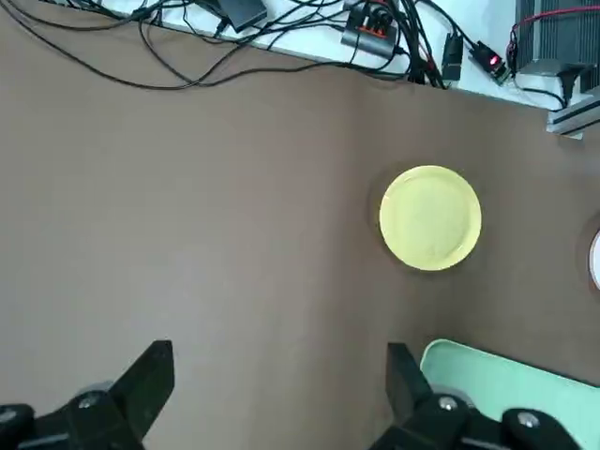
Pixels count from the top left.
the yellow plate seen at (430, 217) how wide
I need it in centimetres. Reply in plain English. The yellow plate seen at (430, 217) is approximately 18.6 cm in width.
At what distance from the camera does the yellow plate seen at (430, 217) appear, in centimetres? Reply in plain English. Relative to the camera, the yellow plate seen at (430, 217) sits at a depth of 65.6 cm.
